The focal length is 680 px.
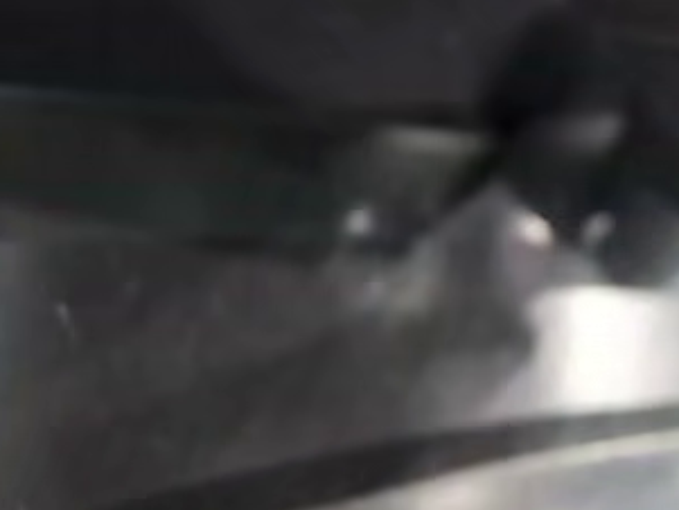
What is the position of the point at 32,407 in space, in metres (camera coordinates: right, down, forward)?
(-0.042, 0.021, 0.098)

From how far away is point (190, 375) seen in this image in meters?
0.102

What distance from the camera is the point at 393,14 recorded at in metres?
0.098

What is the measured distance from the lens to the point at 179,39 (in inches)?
3.79

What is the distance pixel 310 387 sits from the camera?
0.344ft

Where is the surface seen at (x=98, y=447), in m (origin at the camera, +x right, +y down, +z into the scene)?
(-0.034, 0.027, 0.099)

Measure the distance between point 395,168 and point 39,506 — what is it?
0.072 meters

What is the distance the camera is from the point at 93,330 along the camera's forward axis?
101 millimetres

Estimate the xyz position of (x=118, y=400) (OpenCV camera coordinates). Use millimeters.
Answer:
(-31, 21, 100)

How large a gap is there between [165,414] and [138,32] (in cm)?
5.3

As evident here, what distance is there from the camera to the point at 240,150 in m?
0.109

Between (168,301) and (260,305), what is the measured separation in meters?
0.014

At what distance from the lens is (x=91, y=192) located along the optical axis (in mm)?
103

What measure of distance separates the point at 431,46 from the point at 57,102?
5.5cm

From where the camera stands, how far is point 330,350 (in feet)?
0.349

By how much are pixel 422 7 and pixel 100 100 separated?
49mm

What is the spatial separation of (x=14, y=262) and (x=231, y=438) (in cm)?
4.0

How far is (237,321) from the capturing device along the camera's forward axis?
105mm
